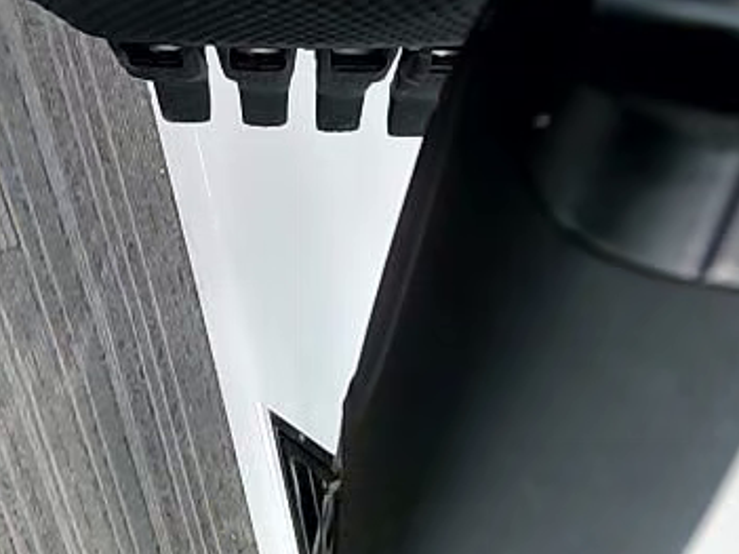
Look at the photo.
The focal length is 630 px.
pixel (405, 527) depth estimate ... 52mm
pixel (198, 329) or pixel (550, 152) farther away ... pixel (198, 329)
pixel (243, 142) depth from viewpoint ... 458mm
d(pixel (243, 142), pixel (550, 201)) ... 443mm
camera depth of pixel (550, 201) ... 39mm
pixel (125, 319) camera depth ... 596mm
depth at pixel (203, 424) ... 672mm
